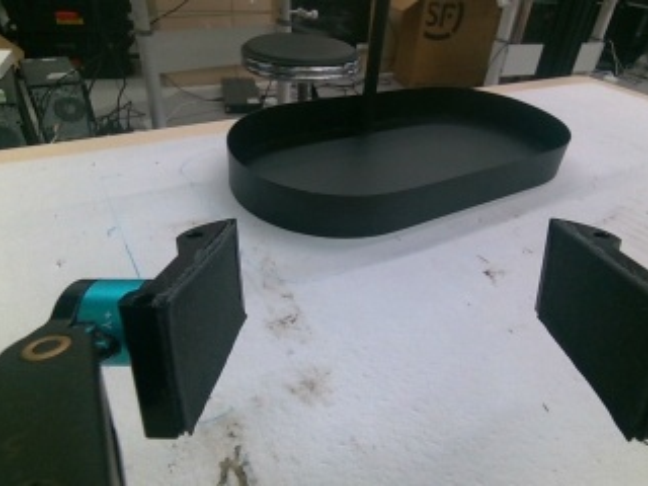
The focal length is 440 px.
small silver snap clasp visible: No
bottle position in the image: No bottle visible
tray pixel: (399, 154)
